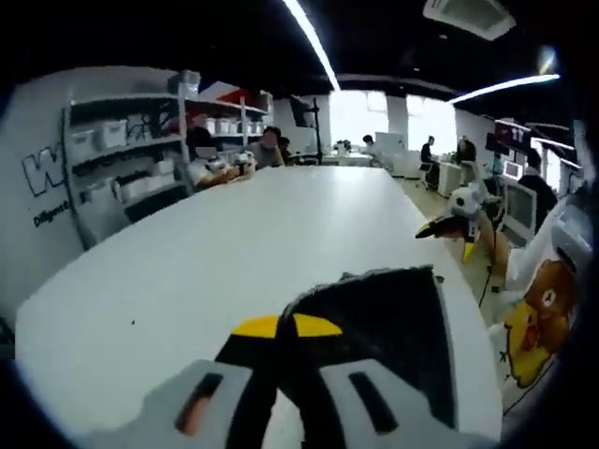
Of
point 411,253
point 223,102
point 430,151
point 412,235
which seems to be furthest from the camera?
point 430,151

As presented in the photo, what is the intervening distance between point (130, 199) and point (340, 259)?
2113 millimetres

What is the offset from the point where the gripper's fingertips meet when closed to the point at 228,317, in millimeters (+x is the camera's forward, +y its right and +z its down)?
(153, -101, 99)

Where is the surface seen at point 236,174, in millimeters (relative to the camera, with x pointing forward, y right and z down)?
(1358, -416, -362)

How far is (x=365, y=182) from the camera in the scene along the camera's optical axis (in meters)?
1.10

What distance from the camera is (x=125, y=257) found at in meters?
0.44

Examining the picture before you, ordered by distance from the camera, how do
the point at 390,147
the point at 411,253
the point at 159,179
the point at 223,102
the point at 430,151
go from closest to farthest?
the point at 411,253 < the point at 159,179 < the point at 223,102 < the point at 430,151 < the point at 390,147

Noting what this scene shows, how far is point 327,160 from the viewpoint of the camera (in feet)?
10.52

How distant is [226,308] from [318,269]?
0.630 feet

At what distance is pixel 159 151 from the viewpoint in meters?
2.21

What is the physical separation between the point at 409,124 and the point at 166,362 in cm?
647.5

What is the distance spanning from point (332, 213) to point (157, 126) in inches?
113.73

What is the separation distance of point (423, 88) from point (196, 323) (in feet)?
22.13

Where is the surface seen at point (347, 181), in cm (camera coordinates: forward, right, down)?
(112.7, 32.4, -25.3)

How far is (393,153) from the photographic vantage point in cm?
497.8

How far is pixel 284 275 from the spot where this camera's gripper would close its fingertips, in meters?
0.26

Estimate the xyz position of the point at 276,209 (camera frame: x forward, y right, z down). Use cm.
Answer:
(74.2, -6.4, -5.7)

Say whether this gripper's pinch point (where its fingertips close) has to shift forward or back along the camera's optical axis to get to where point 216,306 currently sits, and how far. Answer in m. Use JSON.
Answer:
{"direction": "forward", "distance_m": 0.176}

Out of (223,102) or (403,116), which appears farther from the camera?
(403,116)

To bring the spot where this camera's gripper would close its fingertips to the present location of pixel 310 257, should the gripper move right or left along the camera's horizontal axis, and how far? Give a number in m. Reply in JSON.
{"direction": "right", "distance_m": 0.039}

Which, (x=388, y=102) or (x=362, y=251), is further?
(x=388, y=102)

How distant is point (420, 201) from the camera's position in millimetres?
3347

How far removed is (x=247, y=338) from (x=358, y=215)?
23.86 inches

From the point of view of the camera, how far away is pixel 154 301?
29.5 centimetres

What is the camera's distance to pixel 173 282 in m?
0.36

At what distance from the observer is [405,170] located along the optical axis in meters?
5.03
